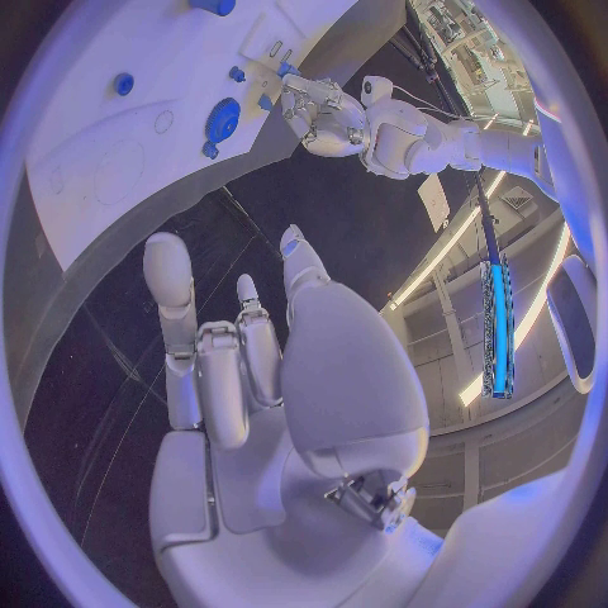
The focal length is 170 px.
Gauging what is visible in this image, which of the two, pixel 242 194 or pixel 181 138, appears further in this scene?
pixel 242 194

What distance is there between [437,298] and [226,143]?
3176 millimetres

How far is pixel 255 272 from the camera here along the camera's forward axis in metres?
0.990

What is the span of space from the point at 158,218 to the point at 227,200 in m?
0.848

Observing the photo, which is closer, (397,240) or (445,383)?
(397,240)

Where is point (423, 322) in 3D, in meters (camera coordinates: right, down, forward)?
(2.014, 0.248, 2.350)

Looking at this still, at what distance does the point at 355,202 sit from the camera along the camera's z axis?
97.6cm

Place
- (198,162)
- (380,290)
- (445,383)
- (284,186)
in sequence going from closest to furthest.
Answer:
(198,162)
(284,186)
(380,290)
(445,383)

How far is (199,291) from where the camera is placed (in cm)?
73.9

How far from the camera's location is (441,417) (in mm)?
1950

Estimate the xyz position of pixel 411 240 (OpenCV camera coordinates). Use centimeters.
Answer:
(80.1, -36.5, 104.9)

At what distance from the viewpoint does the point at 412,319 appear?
2429mm

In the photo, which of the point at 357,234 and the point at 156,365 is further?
the point at 357,234

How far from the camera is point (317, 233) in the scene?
1062mm

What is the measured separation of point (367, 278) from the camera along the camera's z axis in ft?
3.848

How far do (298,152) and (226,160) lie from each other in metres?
0.742

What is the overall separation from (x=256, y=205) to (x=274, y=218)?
0.429 ft

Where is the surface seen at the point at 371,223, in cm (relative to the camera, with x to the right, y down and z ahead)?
(47.5, -42.1, 102.5)

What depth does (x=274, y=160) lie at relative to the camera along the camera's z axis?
574mm

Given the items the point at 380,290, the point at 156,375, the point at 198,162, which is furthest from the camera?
the point at 380,290

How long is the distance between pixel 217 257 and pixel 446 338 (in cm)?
323.8

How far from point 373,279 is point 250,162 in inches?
40.75

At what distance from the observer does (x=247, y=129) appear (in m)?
0.270
